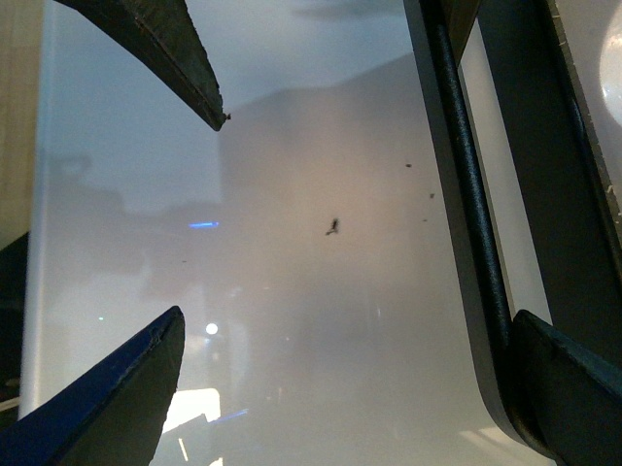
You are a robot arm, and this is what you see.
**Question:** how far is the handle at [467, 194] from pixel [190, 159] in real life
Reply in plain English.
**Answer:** Looks like 22.3 centimeters.

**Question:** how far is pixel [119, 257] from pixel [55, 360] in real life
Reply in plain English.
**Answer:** Looks like 7.4 centimeters.

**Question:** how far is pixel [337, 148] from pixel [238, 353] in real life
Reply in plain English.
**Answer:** Looks like 16.0 centimeters.

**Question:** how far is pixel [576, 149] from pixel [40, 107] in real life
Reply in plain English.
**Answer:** Looks like 32.7 centimeters.

